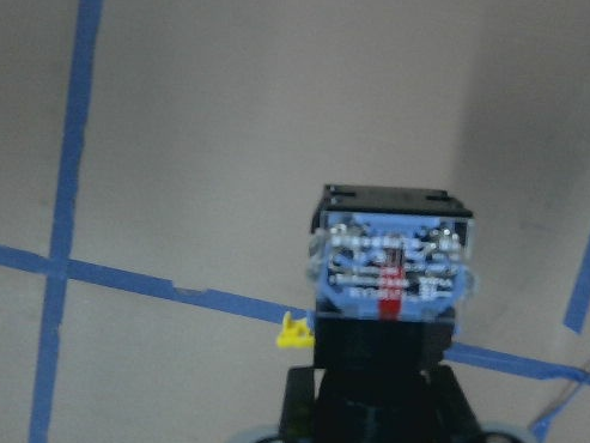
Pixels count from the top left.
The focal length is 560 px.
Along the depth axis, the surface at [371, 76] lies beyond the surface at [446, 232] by 113 mm.
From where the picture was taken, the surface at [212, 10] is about 234 mm away.
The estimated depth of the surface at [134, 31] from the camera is 239 mm.
